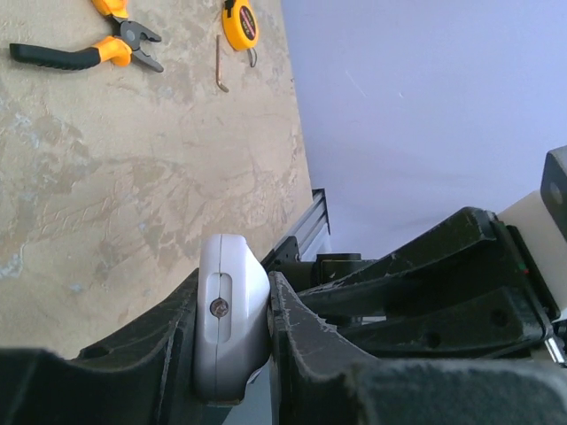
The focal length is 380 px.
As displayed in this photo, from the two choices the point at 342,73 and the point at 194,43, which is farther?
the point at 342,73

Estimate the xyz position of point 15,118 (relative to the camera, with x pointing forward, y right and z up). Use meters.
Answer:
(0.212, -0.157, 0.055)

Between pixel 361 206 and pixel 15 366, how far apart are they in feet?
2.470

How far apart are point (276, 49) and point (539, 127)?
433 mm

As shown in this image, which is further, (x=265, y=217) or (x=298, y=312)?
(x=265, y=217)

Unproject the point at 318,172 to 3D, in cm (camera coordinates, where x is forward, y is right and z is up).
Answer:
(76.5, 6.8, 8.0)

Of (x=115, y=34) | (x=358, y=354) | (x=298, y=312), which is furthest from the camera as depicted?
(x=115, y=34)

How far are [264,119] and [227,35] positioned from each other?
0.129m

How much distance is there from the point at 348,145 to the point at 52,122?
565mm

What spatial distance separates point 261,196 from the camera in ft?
1.711

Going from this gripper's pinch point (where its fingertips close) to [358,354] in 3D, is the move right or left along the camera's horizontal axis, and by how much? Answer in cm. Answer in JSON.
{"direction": "right", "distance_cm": 3.1}

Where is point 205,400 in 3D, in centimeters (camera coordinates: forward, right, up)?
(10.0, -2.1, -5.0)

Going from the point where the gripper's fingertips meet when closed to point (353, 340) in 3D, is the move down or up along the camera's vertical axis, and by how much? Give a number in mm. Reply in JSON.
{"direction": "down", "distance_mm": 41}

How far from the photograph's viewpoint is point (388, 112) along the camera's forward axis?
0.682m

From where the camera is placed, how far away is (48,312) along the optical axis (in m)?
0.224

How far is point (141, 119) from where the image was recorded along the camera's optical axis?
0.311 m

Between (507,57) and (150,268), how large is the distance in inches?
23.91

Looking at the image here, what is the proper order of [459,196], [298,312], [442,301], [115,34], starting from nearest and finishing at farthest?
[298,312]
[442,301]
[115,34]
[459,196]

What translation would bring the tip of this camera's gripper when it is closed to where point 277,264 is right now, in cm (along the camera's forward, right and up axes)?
(38.0, 0.8, -4.6)

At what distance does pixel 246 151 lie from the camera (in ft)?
1.597

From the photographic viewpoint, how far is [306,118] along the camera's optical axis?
2.402ft

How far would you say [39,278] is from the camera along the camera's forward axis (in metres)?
0.220

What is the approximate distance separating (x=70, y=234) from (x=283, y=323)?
0.675 feet

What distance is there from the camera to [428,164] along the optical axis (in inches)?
27.31

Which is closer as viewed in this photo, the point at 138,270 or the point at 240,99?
the point at 138,270

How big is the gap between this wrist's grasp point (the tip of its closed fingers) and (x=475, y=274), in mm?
127

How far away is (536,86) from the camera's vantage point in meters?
0.601
